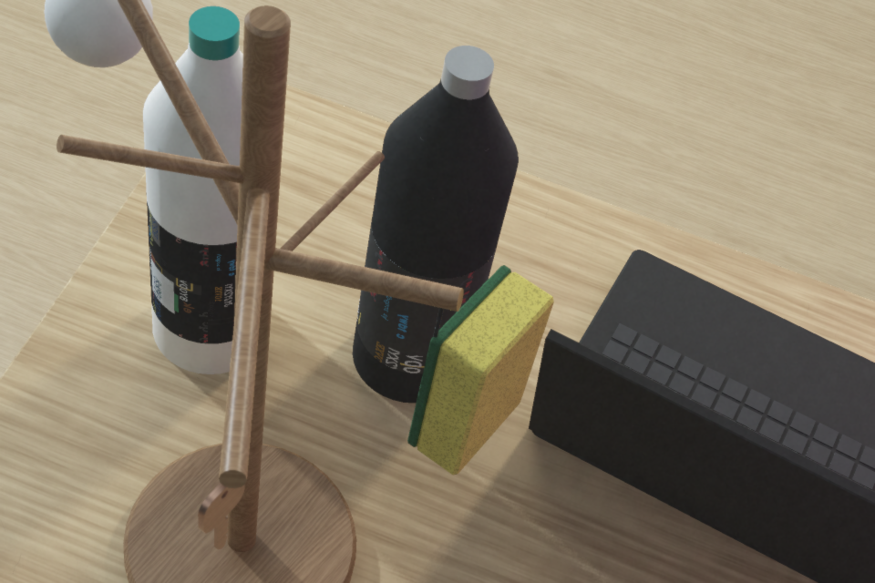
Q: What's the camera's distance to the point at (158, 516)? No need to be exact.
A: 975 mm
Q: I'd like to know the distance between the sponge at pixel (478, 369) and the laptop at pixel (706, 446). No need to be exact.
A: 248 mm
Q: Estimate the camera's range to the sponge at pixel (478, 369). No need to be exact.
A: 723 mm
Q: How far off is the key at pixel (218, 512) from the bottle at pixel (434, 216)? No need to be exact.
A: 376 mm
